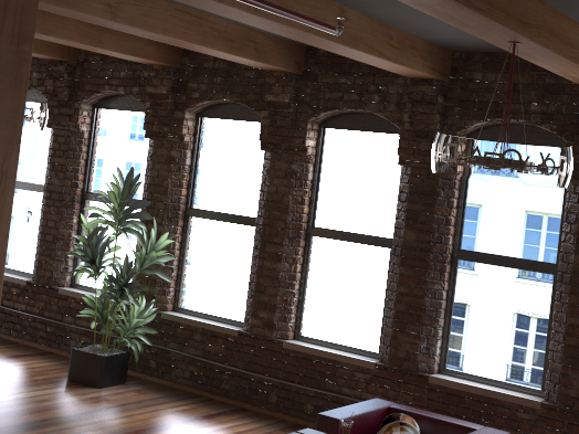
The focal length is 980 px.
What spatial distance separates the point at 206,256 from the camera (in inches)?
384

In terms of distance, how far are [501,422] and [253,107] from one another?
360 centimetres

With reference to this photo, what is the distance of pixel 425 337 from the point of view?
8276 mm

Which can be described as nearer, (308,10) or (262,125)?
(308,10)

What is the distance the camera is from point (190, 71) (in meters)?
9.67

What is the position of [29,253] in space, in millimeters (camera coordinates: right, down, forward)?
(-2948, 408, 11149)

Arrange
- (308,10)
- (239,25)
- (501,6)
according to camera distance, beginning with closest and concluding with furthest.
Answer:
(501,6)
(308,10)
(239,25)

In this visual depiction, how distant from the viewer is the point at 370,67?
8.56m

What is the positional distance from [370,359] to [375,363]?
0.11 m

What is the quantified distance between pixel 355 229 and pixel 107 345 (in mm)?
2687

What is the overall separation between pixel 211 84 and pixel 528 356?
155 inches

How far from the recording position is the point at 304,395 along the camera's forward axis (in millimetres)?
8874

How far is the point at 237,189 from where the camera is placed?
9599 mm

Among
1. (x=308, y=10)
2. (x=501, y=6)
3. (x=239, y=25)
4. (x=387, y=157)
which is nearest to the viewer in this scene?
(x=501, y=6)

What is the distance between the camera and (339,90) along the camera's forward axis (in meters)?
8.72

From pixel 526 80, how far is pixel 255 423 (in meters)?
3.75

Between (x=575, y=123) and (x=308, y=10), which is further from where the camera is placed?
(x=575, y=123)

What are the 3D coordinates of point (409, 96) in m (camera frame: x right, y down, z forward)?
(1.00, -1.01, 8.13)

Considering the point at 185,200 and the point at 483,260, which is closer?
the point at 483,260

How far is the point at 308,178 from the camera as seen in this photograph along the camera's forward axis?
29.6ft

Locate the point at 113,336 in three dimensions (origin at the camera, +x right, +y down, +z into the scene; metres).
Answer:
(-1.80, 1.21, 10.13)

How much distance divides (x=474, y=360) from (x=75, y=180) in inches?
191

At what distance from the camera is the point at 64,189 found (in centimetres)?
1066
